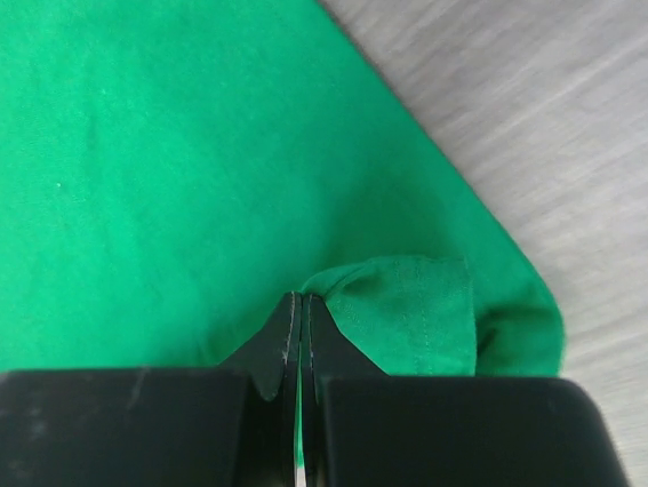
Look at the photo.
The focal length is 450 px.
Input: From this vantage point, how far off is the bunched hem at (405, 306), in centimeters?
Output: 18.1cm
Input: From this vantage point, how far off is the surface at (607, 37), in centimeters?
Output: 13.2cm
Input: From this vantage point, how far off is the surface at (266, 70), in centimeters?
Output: 16.9cm
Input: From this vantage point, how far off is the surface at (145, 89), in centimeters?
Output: 19.2cm
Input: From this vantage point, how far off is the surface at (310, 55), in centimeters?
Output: 16.2cm
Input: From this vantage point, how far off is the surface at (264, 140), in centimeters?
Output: 18.3cm
